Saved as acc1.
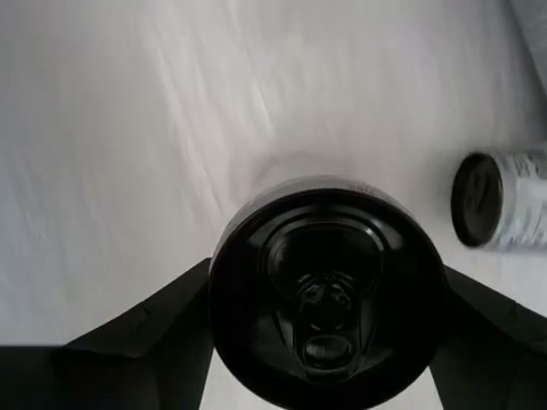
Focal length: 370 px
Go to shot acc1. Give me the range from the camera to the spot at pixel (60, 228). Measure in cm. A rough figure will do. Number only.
24
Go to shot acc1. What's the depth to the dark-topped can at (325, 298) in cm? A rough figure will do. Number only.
8
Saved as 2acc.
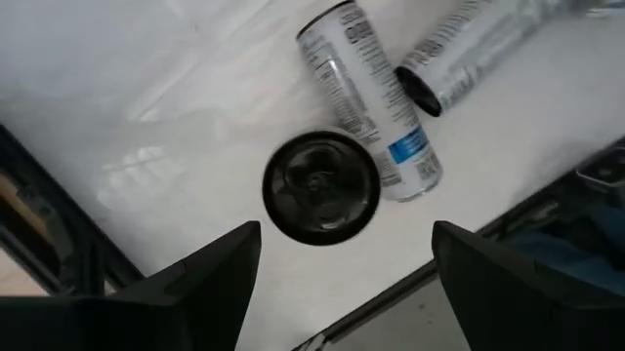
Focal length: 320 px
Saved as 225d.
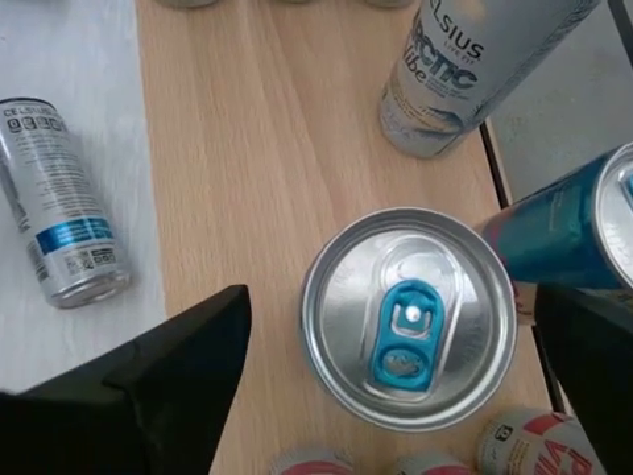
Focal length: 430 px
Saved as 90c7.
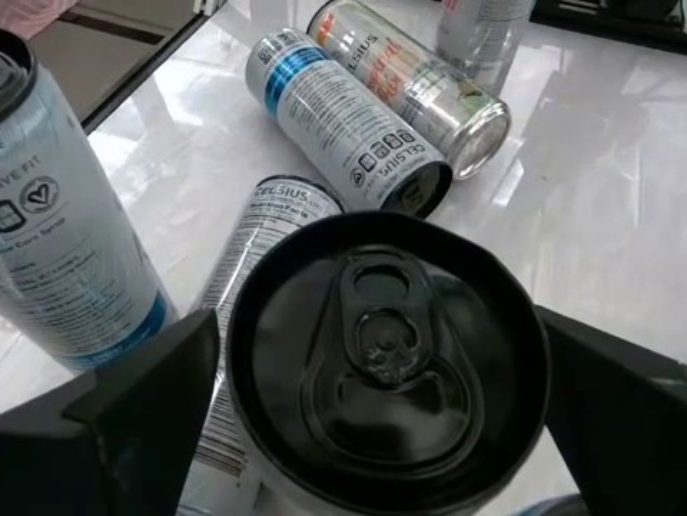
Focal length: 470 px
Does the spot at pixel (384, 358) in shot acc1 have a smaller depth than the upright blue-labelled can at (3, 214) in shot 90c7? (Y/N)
Y.
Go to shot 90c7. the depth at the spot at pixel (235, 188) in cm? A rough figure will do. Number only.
30
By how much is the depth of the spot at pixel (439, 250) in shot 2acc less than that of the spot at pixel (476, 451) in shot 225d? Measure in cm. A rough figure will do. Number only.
12
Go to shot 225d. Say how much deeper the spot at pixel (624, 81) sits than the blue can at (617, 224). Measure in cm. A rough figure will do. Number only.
122
